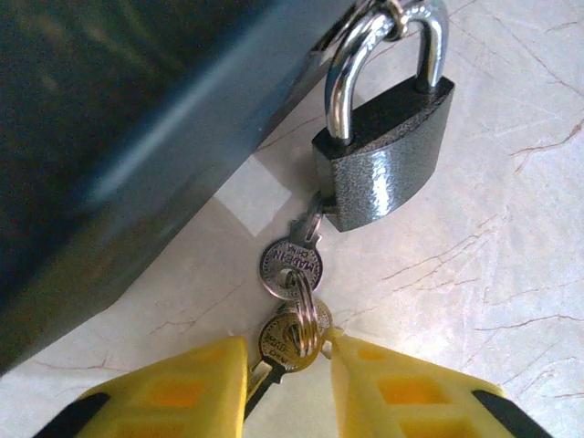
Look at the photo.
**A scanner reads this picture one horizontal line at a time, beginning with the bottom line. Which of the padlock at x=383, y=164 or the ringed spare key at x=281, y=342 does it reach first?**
the ringed spare key

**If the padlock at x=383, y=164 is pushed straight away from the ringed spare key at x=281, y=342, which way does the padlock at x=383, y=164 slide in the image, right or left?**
right

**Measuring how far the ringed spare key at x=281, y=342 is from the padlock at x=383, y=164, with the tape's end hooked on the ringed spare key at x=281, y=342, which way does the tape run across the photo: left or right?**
right

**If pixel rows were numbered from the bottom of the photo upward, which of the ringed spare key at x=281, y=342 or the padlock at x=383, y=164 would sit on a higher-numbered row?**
the padlock

